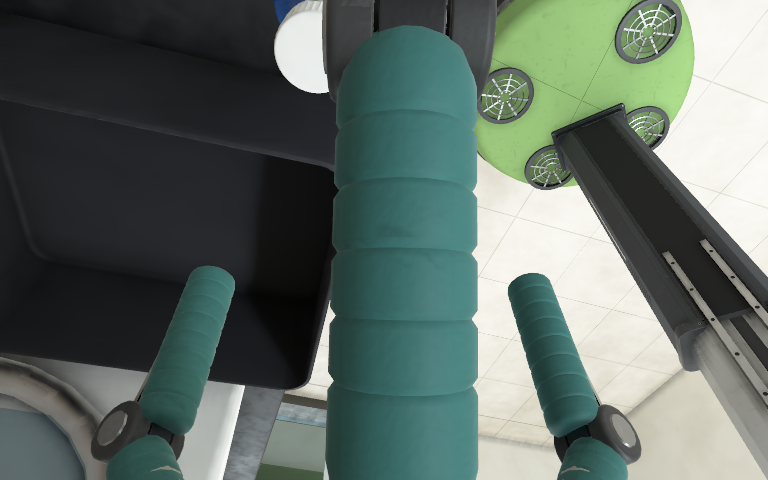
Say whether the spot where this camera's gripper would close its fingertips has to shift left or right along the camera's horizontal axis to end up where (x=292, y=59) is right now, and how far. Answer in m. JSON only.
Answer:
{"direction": "left", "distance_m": 0.036}

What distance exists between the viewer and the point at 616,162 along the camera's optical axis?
3.284 ft

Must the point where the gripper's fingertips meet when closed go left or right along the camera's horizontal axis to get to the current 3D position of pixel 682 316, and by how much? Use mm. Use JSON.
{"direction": "right", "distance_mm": 449}

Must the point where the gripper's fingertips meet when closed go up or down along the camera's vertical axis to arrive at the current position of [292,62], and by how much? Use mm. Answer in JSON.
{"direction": "up", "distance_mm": 66}

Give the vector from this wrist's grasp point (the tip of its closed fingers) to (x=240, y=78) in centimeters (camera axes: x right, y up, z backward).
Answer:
(-12.4, 13.4, -28.3)

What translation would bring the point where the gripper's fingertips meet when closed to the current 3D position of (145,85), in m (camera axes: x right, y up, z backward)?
(-0.182, 0.111, -0.233)

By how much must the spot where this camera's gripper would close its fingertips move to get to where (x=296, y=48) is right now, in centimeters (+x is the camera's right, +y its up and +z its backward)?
(-3.4, 7.1, -6.3)

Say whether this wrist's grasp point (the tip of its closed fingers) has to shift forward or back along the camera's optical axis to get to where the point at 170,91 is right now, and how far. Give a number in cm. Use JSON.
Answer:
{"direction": "forward", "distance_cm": 23.5}

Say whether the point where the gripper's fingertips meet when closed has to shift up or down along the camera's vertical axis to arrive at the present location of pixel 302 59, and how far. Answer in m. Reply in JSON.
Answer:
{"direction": "up", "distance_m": 0.067}

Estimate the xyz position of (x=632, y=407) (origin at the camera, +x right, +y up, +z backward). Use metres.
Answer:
(1.266, -0.853, -2.397)

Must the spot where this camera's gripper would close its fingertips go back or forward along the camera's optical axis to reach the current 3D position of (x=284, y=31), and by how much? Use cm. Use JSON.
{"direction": "forward", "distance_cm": 5.9}

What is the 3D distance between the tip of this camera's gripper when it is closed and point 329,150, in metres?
0.236

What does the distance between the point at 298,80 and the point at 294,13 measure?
26 millimetres

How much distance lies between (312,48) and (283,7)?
0.067 m

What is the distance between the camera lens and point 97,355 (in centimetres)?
50.1

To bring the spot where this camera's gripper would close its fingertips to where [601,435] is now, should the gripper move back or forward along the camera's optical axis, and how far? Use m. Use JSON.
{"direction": "back", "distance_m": 0.019}

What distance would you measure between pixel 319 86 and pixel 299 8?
0.031 metres

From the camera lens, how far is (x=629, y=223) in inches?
34.24

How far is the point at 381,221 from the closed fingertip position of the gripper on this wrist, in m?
0.092

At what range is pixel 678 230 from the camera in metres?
0.809
